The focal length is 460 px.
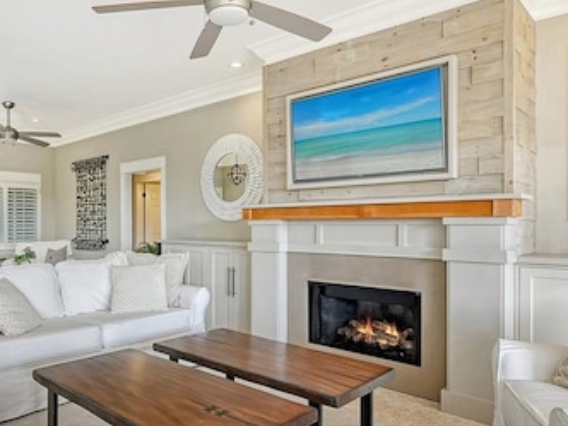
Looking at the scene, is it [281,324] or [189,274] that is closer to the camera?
[281,324]

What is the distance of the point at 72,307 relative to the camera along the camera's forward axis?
11.4 feet

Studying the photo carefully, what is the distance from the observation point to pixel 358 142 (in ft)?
11.8

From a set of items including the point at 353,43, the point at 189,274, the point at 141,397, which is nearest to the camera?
the point at 141,397

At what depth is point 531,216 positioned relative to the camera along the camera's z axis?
134 inches

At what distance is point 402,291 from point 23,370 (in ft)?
8.61

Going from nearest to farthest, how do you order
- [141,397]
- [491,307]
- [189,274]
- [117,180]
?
[141,397] → [491,307] → [189,274] → [117,180]

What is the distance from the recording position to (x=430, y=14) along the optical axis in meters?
3.31

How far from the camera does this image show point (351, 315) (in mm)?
3831

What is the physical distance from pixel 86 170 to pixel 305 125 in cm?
433

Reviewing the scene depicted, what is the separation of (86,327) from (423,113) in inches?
107

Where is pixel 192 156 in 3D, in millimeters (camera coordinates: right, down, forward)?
(-1116, -671, 5402)

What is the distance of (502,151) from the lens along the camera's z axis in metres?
3.07

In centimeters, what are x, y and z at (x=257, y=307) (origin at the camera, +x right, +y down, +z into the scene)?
(-26, 83, 409)

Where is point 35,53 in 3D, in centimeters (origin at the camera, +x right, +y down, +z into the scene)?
(-221, -142, 377)

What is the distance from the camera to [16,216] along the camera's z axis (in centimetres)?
707

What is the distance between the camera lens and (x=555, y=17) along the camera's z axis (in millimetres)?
3448

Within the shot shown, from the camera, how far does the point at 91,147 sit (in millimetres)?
6735

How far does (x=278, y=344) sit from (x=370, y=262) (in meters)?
1.12

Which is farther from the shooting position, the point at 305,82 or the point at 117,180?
the point at 117,180

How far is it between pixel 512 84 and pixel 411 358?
1.90 meters

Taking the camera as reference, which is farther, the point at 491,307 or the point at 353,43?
the point at 353,43

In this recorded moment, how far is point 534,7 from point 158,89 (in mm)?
3429
